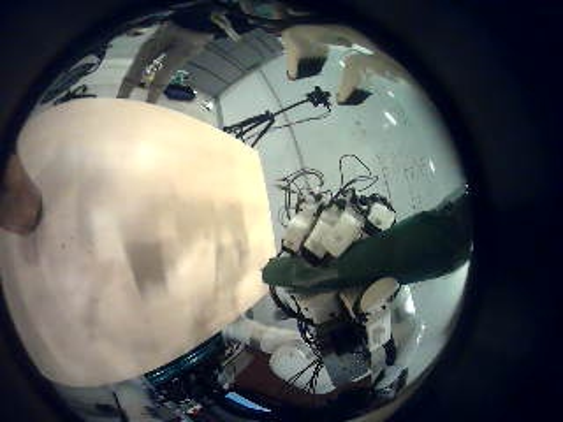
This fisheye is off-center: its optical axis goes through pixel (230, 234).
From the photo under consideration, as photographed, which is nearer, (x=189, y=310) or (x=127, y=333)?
(x=127, y=333)

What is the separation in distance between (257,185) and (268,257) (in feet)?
1.14

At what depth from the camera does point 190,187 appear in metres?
0.33

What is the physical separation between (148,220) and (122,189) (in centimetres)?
8.4

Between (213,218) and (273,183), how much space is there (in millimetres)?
829

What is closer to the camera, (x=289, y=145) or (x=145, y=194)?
(x=145, y=194)

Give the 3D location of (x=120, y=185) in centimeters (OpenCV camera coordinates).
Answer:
(-21.6, -9.5, 19.9)

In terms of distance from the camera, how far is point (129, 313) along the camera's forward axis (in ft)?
0.61

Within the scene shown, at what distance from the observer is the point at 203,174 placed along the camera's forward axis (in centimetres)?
36.1

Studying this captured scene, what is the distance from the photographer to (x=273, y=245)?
2.163ft

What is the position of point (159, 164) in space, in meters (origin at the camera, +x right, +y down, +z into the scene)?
(-0.169, -0.163, 0.263)

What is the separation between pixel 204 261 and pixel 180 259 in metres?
0.07

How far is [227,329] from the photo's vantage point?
1.438 ft

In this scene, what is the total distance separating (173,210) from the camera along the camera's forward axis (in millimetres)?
285

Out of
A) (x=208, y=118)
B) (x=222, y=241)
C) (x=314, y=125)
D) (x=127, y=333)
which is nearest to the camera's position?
(x=127, y=333)

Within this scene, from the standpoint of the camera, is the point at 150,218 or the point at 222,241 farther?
the point at 222,241

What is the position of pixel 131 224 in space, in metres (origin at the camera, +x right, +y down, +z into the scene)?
(-0.193, -0.019, 0.215)

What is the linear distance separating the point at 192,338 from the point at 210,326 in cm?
6.1

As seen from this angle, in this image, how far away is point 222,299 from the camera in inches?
14.39

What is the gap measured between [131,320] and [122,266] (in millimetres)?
110

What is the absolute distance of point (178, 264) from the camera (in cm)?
28.2

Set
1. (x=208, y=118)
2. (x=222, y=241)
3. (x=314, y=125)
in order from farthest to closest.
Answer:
1. (x=208, y=118)
2. (x=314, y=125)
3. (x=222, y=241)

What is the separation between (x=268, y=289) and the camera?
580mm
